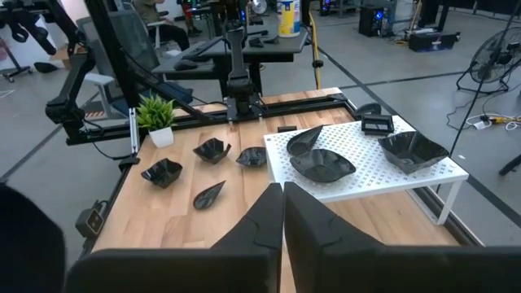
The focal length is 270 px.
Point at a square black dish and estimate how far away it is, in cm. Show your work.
Location: (413, 153)
Opposite edges: (386, 159), (433, 141)
Size in the image = √((433 − 386)² + (159 − 141)²) = 50 px
Physical size ≈ 9.4 cm
Distance from the camera = focal length × physical size ÷ size in the image = 270 × 9.4 ÷ 50 = 50.8 cm
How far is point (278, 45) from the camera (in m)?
1.210
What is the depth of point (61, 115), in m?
0.865
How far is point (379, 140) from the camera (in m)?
0.481
